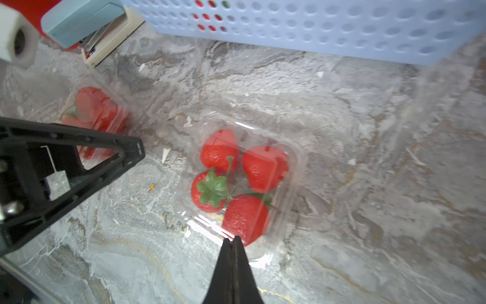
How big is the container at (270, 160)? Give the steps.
Physical span ≈ 12.8 cm
Endpoints: (183, 172), (290, 206)
Apparent span = √((290 − 183)² + (206 − 172)²) = 112 px
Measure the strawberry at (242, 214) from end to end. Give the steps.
Physical span ≈ 3.7 cm
Endpoints: (228, 204), (264, 230)
Apparent span = √((264 − 228)² + (230 − 204)²) = 44 px
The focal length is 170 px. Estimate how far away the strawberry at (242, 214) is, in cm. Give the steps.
Depth = focal length × physical span ÷ apparent span = 170 × 3.7 ÷ 44 = 14.3 cm
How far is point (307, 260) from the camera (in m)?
0.158
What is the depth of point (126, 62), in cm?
26.8
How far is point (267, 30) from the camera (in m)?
0.168
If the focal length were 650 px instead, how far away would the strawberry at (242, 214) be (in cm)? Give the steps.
Depth = focal length × physical span ÷ apparent span = 650 × 3.7 ÷ 44 = 54.7 cm
